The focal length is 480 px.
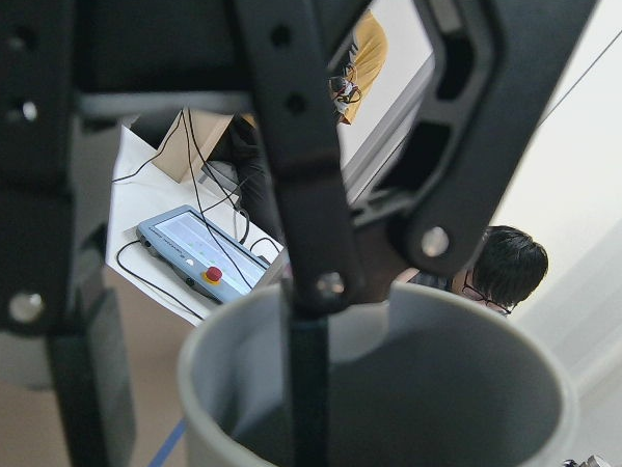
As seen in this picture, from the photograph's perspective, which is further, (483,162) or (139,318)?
(139,318)

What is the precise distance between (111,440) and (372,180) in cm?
44.0

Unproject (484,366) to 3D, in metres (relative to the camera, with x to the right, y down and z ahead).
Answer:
(0.046, 0.035, 0.127)

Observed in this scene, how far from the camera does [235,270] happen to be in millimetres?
985

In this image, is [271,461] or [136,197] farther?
[136,197]

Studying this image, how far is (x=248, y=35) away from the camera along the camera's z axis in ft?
0.214

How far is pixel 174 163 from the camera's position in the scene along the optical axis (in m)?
1.220

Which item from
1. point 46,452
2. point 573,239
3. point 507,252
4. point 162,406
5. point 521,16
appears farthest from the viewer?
point 573,239

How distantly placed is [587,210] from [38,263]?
2.642 m

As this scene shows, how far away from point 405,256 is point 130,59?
0.053 meters

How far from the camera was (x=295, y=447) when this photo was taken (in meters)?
0.089

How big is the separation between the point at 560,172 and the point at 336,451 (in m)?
2.478

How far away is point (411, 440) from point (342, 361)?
1.78 inches

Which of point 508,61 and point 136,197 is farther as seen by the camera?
point 136,197

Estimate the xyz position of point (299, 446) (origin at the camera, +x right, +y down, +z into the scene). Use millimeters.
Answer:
(-2, 39, 89)

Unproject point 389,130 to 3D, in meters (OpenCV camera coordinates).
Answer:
(0.081, -0.106, 0.492)

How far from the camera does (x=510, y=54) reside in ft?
0.238

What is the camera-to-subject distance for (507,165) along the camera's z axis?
0.252 feet

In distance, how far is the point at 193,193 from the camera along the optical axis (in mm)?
1245

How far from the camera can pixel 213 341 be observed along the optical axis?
11.6 cm

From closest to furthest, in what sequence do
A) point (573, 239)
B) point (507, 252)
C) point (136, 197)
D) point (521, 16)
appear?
1. point (521, 16)
2. point (136, 197)
3. point (507, 252)
4. point (573, 239)

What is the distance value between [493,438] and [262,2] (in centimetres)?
11.8

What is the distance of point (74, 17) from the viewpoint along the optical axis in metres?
0.063
